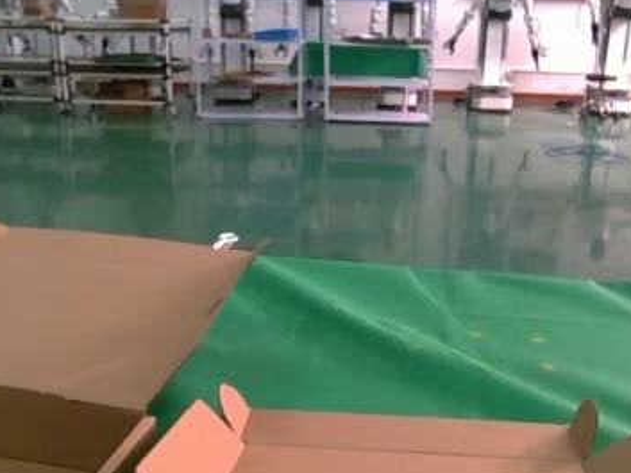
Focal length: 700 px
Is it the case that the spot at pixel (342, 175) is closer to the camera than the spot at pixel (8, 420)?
No

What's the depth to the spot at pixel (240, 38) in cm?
Somewhere near 590.1 centimeters.

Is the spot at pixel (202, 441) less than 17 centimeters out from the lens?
No

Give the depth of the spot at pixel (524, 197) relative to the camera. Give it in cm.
Maybe 402.4 centimeters.

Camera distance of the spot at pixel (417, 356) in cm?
Somewhere near 62.5 centimeters.

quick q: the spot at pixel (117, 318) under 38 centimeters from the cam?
No

